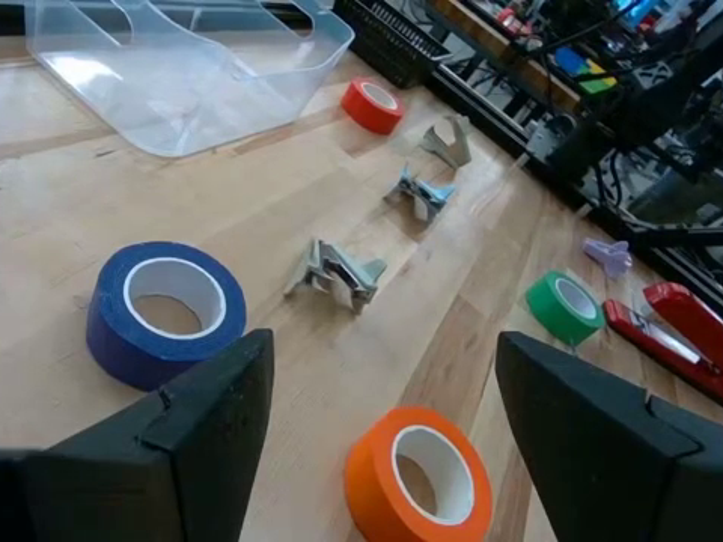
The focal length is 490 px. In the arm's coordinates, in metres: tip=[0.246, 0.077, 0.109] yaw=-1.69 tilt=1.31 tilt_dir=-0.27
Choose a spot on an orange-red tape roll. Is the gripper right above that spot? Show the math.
Orange-red tape roll: pixel (417, 470)
Going straight down, the gripper lands: below the image
Error right in the image ~ 0.090 m
Error up in the image ~ 0.055 m
Image right, in the arm's axes = (cos(yaw), sin(yaw)) = (cos(-1.69), sin(-1.69)) = (-0.119, -0.993)
Image up, in the arm's axes = (-sin(yaw), cos(yaw)) = (0.993, -0.119)
Move = error right * image right + error up * image up = 0.090 * (-0.119, -0.993) + 0.055 * (0.993, -0.119) = (0.044, -0.096) m
New position = tip + move = (0.246, 0.077) + (0.044, -0.096) = (0.290, -0.019) m
Distance to move = sqrt(0.044**2 + (-0.096)**2) = 0.106 m
Lined up (within 0.02 m)? 0.106 >= 0.02, so no
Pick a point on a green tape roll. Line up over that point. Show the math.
Green tape roll: pixel (565, 303)
Going straight down, the gripper lands: below the image
Error right in the image ~ 0.233 m
Error up in the image ~ 0.224 m
Image right, in the arm's axes = (cos(yaw), sin(yaw)) = (cos(-1.69), sin(-1.69)) = (-0.119, -0.993)
Image up, in the arm's axes = (-sin(yaw), cos(yaw)) = (0.993, -0.119)
Move = error right * image right + error up * image up = 0.233 * (-0.119, -0.993) + 0.224 * (0.993, -0.119) = (0.195, -0.258) m
New position = tip + move = (0.246, 0.077) + (0.195, -0.258) = (0.441, -0.181) m
Distance to move = sqrt(0.195**2 + (-0.258)**2) = 0.323 m
Lined up already (within 0.02 m)? 0.323 >= 0.02, so no
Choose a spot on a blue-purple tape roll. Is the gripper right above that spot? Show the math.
Blue-purple tape roll: pixel (166, 313)
Going straight down, the gripper lands: below the image
Error right in the image ~ -0.045 m
Error up in the image ~ 0.092 m
Image right, in the arm's axes = (cos(yaw), sin(yaw)) = (cos(-1.69), sin(-1.69)) = (-0.119, -0.993)
Image up, in the arm's axes = (-sin(yaw), cos(yaw)) = (0.993, -0.119)
Move = error right * image right + error up * image up = -0.045 * (-0.119, -0.993) + 0.092 * (0.993, -0.119) = (0.097, 0.034) m
New position = tip + move = (0.246, 0.077) + (0.097, 0.034) = (0.343, 0.111) m
Distance to move = sqrt(0.097**2 + 0.034**2) = 0.103 m
Lined up (within 0.02 m)? 0.103 >= 0.02, so no
